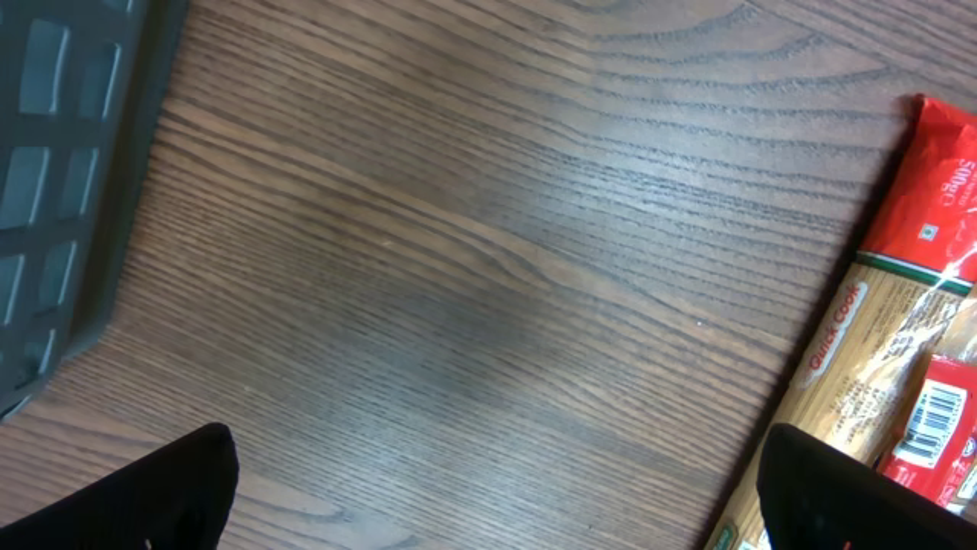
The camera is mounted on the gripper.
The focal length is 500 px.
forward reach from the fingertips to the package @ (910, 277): 10.5 cm.
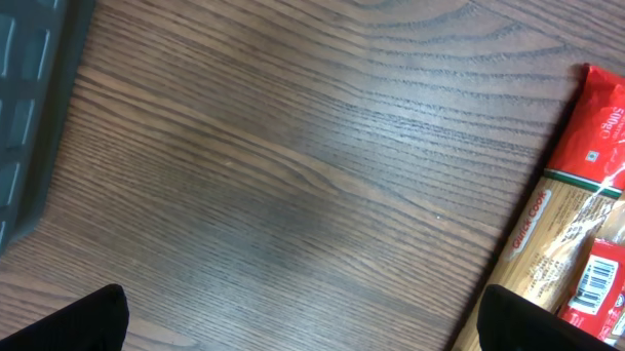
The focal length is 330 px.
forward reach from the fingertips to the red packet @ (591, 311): 6.7 cm.
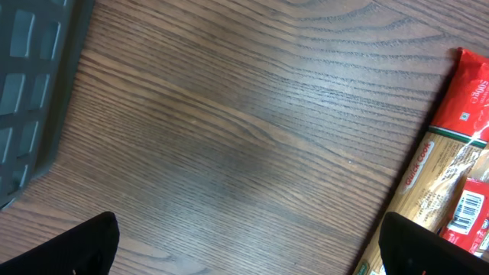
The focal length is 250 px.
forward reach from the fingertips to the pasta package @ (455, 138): 10.3 cm.
